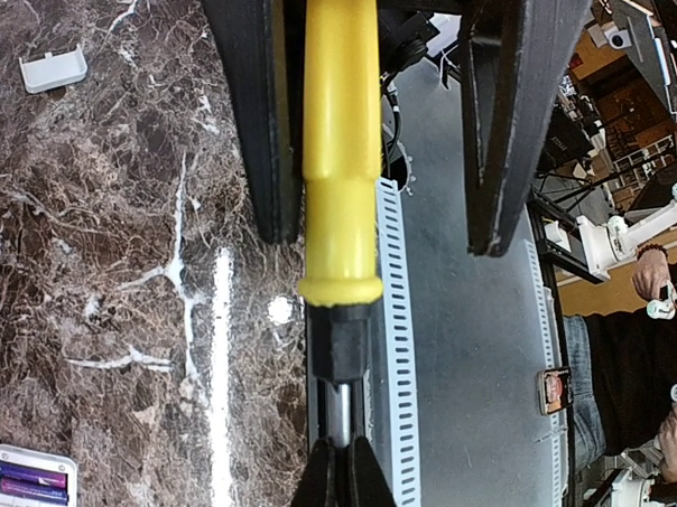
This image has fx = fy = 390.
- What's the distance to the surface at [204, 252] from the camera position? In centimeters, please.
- 27.8 centimeters
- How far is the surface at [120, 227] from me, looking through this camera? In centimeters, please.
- 24.2 centimeters
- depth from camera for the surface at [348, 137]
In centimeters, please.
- 7.4 centimeters
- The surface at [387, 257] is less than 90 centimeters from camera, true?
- Yes
